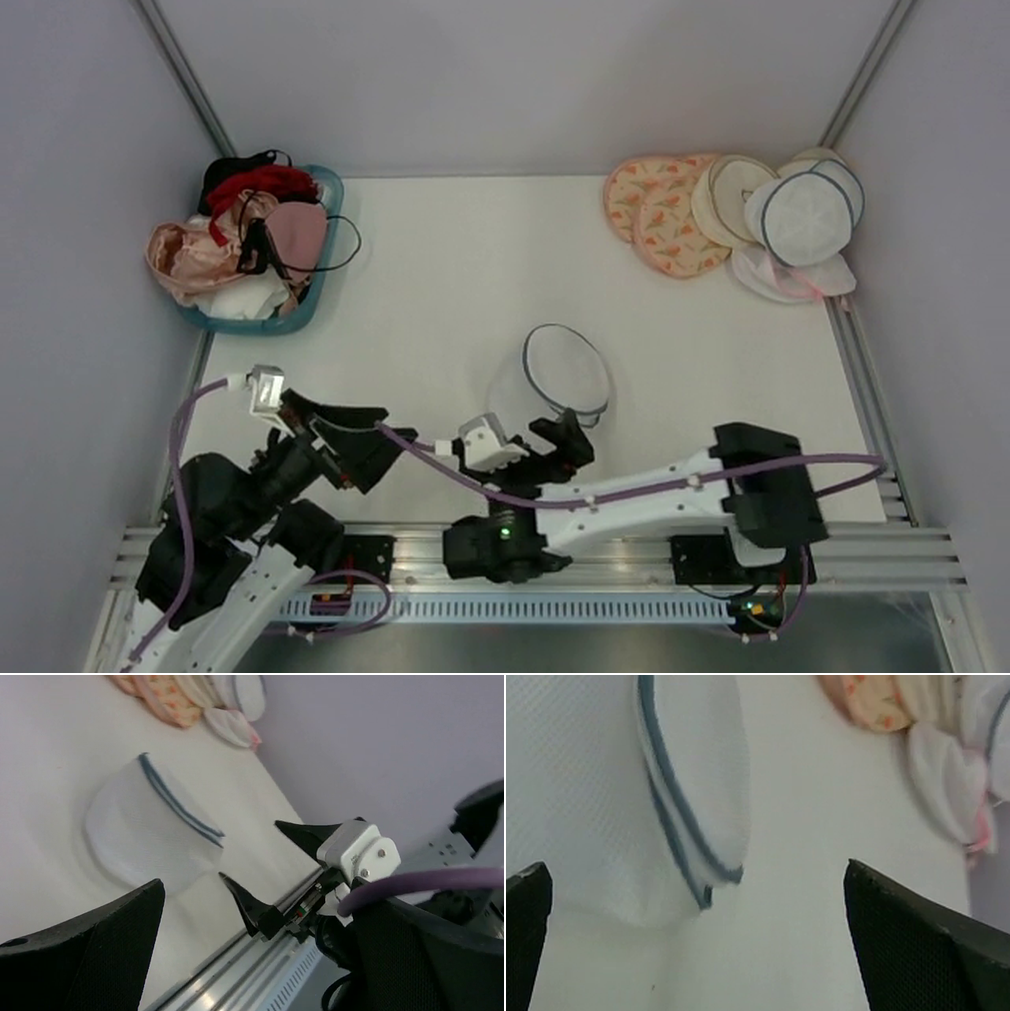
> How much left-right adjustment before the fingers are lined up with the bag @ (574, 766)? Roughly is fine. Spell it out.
Left by six centimetres
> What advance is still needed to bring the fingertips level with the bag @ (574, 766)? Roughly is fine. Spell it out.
Ten centimetres
